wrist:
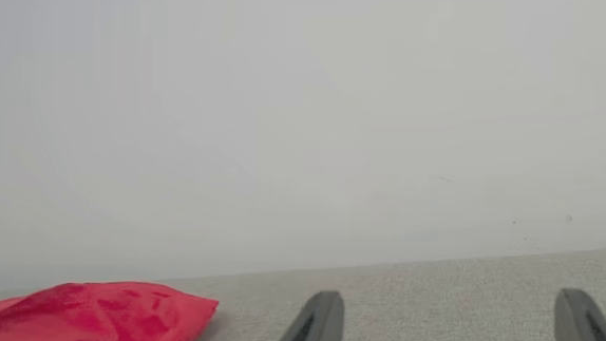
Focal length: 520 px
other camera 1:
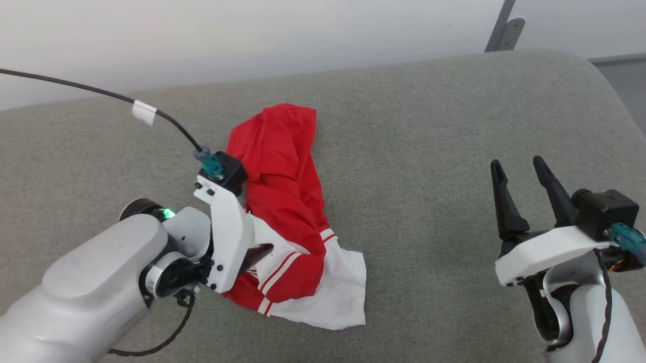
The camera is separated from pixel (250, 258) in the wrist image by 26.2 in.
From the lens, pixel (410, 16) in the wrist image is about 20.7 in away.
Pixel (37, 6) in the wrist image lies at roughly 23.5 in from the camera.
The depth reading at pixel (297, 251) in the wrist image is 25.6 in.
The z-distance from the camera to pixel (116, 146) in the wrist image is 25.3 in.
